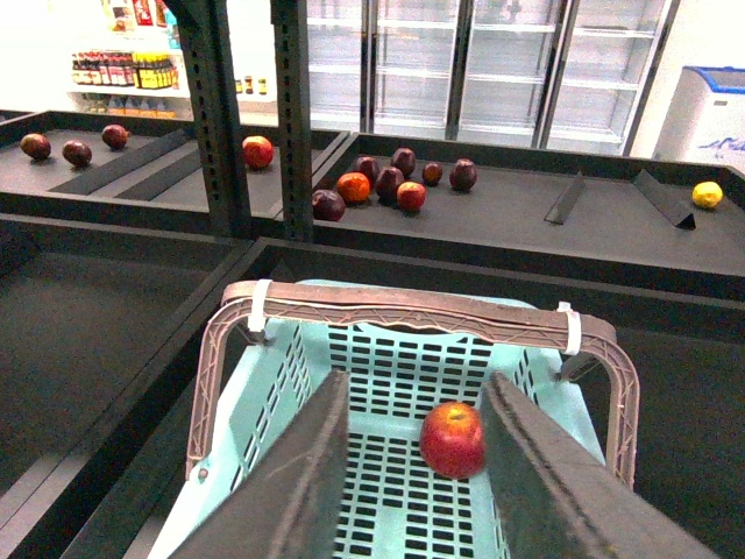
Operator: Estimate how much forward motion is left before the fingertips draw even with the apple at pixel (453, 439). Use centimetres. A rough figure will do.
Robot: 28 cm
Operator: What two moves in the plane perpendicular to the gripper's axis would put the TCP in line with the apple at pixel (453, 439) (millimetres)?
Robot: Right: 82 mm; down: 335 mm
